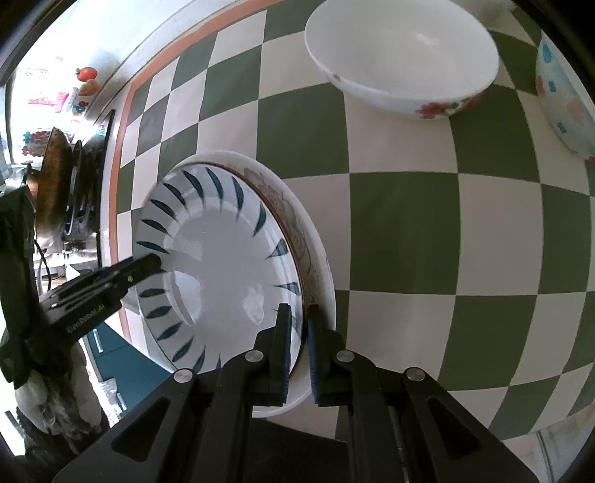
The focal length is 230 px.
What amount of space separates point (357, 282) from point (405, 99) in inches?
4.46

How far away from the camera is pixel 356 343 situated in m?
0.152

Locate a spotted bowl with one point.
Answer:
(565, 97)

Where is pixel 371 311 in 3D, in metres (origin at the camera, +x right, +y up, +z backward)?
(0.050, -0.040, -0.146)

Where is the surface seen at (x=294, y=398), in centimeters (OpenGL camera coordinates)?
(-0.2, -8.6, -11.5)

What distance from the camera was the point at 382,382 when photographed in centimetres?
6.4

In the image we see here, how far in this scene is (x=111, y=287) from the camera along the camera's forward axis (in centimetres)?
11.8

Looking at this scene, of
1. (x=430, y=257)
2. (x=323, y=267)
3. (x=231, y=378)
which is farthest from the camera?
(x=430, y=257)

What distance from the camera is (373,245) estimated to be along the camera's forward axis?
0.142 metres

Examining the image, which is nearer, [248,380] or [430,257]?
[248,380]

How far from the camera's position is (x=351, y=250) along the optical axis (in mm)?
149

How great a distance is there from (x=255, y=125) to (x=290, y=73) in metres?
0.056

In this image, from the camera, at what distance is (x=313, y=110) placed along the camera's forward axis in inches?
5.84

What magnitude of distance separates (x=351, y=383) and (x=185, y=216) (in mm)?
158

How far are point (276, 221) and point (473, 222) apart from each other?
12.2cm

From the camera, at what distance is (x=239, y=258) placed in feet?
0.476

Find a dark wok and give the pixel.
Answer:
(55,182)

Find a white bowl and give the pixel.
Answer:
(401, 62)

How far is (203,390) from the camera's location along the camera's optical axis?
0.060 meters

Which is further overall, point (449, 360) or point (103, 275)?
point (103, 275)
